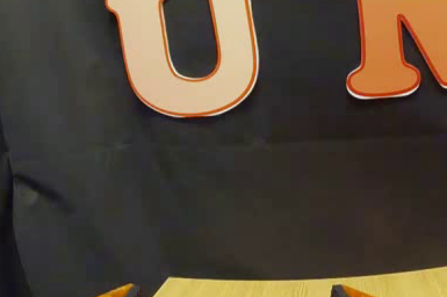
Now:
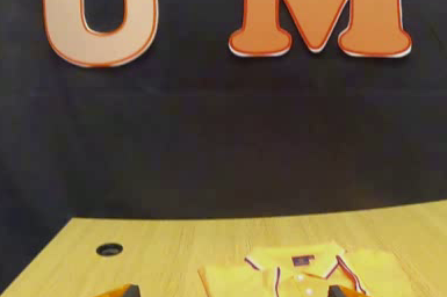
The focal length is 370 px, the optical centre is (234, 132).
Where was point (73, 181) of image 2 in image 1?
[172, 243]
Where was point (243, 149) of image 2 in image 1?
[369, 206]
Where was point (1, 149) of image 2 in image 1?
[88, 208]
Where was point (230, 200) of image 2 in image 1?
[352, 262]
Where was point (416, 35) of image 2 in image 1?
out of view
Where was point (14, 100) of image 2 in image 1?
[99, 155]
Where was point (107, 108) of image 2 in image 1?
[208, 164]
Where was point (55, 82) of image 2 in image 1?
[144, 136]
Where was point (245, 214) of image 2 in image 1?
[368, 276]
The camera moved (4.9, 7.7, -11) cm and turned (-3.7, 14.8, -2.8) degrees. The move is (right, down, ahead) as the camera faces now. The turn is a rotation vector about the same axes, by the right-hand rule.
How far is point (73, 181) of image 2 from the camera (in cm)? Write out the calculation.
In image 1: (172, 243)
Lens distortion: too large to triangulate
Depth by eye ≈ 81.8 cm
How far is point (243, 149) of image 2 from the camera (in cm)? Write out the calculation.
In image 1: (369, 206)
Lens distortion: too large to triangulate
Depth by eye ≈ 78.6 cm
